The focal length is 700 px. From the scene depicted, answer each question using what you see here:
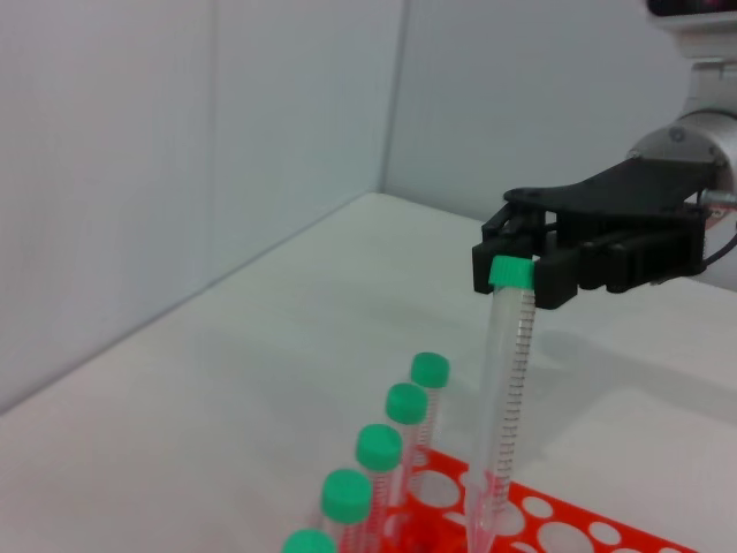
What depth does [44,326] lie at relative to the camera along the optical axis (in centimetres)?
47.0

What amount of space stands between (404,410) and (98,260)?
0.268m

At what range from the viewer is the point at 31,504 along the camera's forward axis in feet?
1.318

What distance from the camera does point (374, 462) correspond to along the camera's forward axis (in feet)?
1.015

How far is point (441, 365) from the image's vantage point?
37.4cm

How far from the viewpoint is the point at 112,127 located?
46.3 centimetres

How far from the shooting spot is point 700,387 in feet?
2.025

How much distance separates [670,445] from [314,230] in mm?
421

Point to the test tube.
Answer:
(503,398)

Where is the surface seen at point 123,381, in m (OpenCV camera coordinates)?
(-0.171, 0.074, 0.508)

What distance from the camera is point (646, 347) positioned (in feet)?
2.186

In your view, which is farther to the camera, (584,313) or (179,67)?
(584,313)

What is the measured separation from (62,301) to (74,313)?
17 millimetres

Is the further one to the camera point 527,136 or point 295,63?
point 527,136

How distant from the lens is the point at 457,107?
0.849 metres

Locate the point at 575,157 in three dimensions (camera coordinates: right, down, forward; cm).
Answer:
(24.8, -14.2, 81.6)

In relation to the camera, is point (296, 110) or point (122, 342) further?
point (296, 110)

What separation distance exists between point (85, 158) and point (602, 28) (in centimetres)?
55.8
